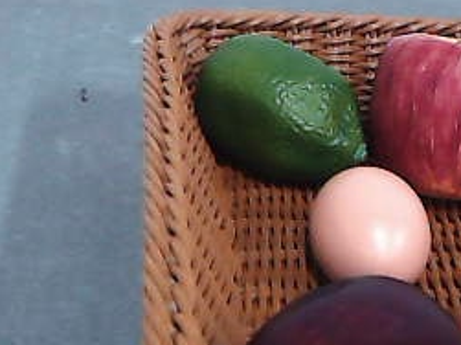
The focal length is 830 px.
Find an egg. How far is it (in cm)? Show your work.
Pixel: (370, 221)
Edge pixels: (309, 222), (428, 225)
Size in the image = sqrt((428 - 309)^2 + (225 - 222)^2) = 119 px
Physical size ≈ 4.3 cm
Depth = focal length * physical size / size in the image = 830 * 4.3 / 119 = 30.0 cm
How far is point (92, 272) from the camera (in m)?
0.33
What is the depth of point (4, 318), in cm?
30.8
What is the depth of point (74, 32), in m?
0.54
